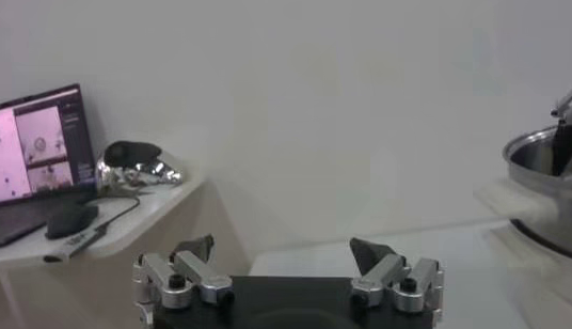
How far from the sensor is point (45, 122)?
32.94 inches

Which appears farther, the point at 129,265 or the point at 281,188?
the point at 129,265

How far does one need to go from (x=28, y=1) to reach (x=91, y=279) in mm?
721

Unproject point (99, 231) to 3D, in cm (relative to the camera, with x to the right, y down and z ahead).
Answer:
(-27.8, 9.9, 50.9)

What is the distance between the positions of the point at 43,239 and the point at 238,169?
1.290 ft

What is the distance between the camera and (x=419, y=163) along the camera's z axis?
72.4cm

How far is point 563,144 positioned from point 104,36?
2.860 feet

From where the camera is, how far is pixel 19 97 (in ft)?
2.836

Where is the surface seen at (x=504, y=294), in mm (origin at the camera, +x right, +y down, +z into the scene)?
(311, 185, 516)

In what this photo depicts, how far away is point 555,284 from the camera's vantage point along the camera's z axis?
0.355 m

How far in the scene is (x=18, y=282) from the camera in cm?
98.0

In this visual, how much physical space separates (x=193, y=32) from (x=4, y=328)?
1.058m

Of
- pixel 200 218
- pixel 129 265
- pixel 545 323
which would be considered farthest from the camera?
pixel 129 265

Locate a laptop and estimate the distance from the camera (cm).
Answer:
(24, 145), 85.7 cm

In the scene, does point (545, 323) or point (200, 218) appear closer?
point (545, 323)

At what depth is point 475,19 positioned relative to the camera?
65.8cm

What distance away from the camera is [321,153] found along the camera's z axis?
0.754 meters

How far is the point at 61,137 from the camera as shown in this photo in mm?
831
